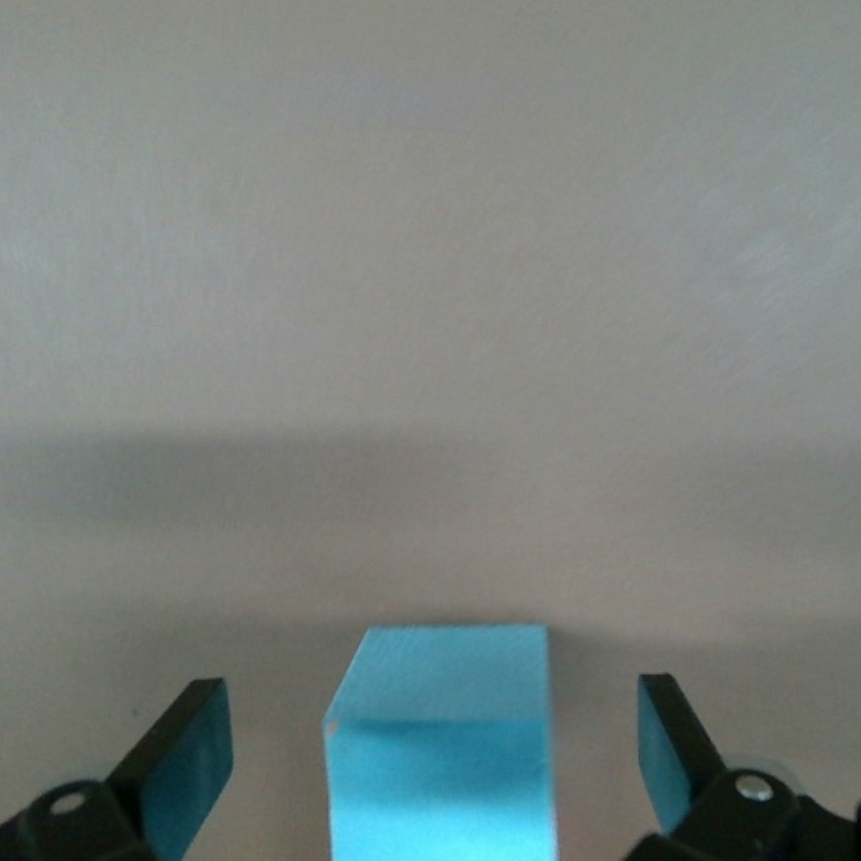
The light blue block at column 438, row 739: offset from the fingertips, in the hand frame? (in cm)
Right 0.1 centimeters; down 1.3 centimeters; back 0.1 centimeters
